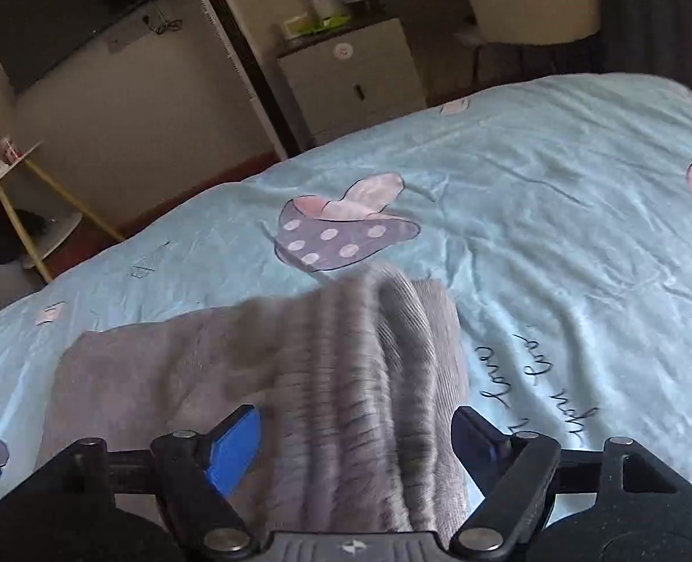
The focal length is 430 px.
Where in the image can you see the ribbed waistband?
(365,394)

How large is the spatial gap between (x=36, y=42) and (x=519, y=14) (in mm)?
1790

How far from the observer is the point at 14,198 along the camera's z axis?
1640 millimetres

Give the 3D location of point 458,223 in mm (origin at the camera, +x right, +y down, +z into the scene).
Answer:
(89, -46, 333)

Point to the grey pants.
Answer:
[337, 383]

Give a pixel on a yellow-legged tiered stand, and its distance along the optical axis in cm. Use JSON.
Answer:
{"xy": [18, 226], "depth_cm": 142.8}

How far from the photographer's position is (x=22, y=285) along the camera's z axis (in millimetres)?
1628

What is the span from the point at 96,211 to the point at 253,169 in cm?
81.0

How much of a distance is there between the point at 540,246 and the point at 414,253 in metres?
0.10

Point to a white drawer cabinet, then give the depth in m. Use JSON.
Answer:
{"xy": [354, 77], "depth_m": 1.243}

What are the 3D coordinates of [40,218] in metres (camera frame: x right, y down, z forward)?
(-1.484, -0.331, 1.698)

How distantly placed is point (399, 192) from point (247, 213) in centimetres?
17.3

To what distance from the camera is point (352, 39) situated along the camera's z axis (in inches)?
45.99

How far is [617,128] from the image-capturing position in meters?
0.35

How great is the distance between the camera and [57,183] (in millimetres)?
1690

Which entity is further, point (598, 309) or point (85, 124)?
point (85, 124)

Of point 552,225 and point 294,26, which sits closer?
point 552,225

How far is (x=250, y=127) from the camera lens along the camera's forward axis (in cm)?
171.1

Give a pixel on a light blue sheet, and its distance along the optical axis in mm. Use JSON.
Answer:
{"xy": [579, 222], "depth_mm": 282}

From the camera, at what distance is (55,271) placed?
1.63 m

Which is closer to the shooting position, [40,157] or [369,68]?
[369,68]

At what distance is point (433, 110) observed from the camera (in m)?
0.50
